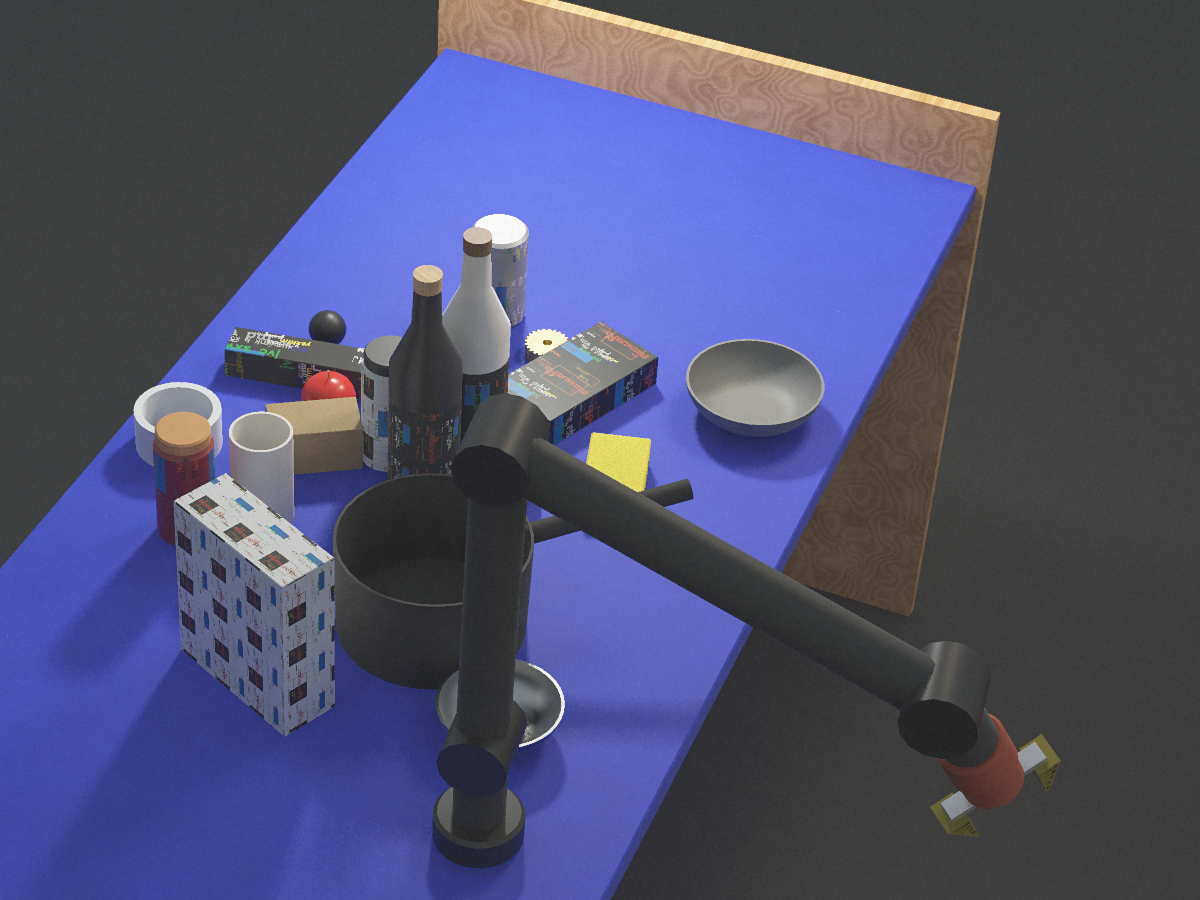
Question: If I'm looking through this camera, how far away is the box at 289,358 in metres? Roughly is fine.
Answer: approximately 3.1 metres

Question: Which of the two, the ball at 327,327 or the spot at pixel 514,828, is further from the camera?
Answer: the ball at 327,327

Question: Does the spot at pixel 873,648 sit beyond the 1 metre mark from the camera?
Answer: yes

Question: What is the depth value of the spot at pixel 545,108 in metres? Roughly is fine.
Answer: approximately 3.6 metres

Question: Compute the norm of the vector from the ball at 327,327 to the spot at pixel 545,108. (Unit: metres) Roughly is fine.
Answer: approximately 0.6 metres

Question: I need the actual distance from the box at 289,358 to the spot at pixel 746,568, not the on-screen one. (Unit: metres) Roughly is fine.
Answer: approximately 1.0 metres

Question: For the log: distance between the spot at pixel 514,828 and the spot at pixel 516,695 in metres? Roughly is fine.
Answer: approximately 0.2 metres

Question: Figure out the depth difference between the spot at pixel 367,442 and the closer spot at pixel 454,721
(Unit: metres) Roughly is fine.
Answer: approximately 0.5 metres

